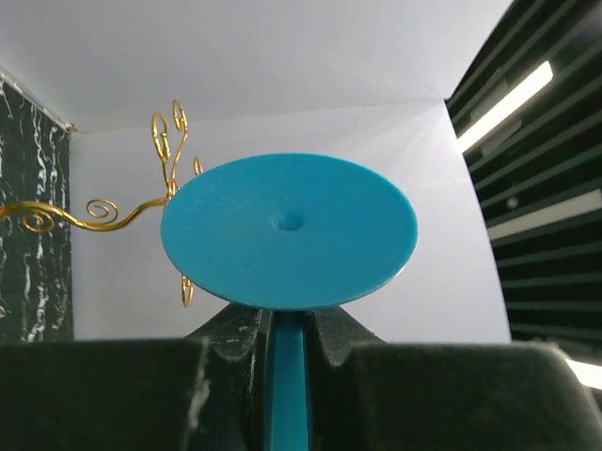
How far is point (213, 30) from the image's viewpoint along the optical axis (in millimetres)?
676

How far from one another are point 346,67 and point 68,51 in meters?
0.55

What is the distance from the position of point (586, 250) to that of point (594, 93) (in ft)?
2.82

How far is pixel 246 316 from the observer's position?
9.2 cm

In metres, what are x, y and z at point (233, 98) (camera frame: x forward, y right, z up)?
(0.878, -0.144, 0.310)

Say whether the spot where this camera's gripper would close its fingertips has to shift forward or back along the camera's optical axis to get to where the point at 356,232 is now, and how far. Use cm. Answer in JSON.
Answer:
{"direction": "back", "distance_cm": 4.7}

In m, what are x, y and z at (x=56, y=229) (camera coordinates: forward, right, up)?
(0.754, -0.490, -0.004)

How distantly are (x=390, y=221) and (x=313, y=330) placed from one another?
40 millimetres

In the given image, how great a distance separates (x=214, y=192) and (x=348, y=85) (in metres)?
0.85

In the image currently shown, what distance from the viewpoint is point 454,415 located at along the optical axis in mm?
30

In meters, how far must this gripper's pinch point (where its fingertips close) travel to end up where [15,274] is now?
0.66

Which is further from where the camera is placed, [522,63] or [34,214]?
[522,63]

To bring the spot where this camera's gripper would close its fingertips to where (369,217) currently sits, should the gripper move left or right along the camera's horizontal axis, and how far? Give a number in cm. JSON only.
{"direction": "right", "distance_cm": 2.4}

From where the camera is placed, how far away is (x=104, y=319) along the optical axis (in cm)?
81.6

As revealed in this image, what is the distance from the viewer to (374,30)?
2.393 feet

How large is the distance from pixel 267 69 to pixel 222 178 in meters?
0.76

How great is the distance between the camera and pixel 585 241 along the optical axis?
208.2 centimetres

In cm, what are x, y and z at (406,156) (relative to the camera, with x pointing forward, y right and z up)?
(92.8, 28.4, 18.1)

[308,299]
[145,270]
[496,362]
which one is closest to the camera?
[496,362]

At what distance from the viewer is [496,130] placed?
8.891 ft

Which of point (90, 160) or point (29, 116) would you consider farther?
point (90, 160)

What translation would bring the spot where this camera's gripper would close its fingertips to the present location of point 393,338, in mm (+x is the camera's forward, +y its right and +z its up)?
(674, 225, -229)

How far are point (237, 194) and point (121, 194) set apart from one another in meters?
0.88

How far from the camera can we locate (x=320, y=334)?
0.258 feet

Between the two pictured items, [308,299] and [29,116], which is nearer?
[308,299]

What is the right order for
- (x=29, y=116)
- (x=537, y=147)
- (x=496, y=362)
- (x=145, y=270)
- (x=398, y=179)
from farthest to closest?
(x=537, y=147) → (x=398, y=179) → (x=145, y=270) → (x=29, y=116) → (x=496, y=362)

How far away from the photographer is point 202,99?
867 mm
